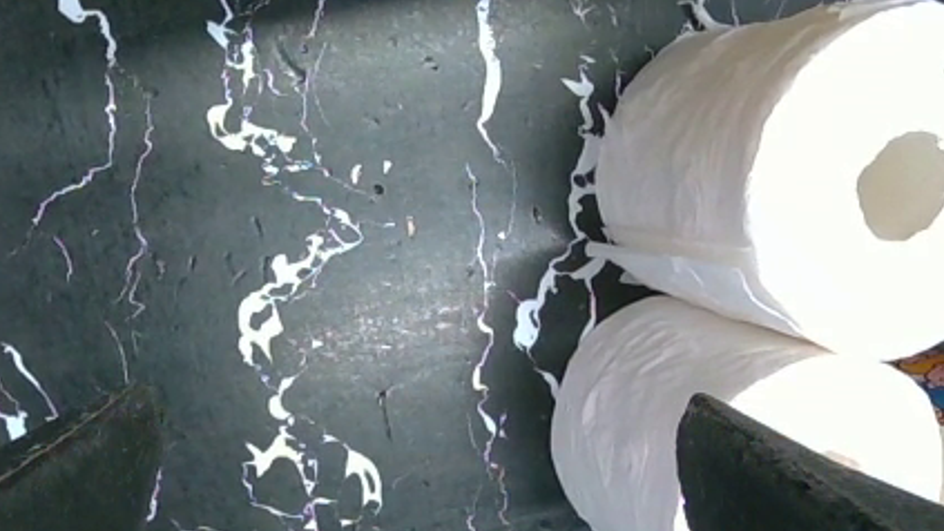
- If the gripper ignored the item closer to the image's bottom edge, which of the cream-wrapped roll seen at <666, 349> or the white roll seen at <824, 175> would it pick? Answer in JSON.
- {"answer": "the white roll"}
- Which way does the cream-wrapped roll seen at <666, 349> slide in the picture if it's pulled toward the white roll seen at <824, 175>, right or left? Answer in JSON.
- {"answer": "right"}
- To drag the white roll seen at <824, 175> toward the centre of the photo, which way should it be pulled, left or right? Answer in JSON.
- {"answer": "left"}
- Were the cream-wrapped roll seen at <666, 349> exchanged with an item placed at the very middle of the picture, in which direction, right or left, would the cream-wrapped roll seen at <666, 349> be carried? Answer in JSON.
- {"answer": "left"}
